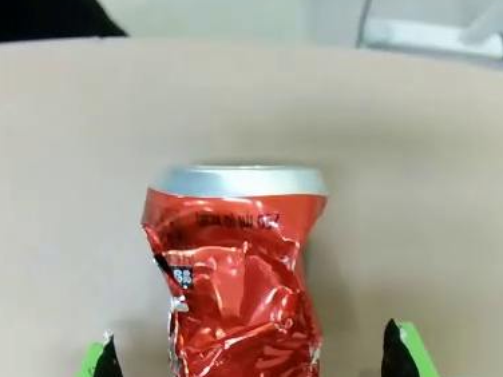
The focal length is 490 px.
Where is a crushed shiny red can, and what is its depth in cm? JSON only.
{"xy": [226, 227], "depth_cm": 11.7}
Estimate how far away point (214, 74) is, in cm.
16.3
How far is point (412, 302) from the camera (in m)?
0.16
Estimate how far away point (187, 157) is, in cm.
16.5
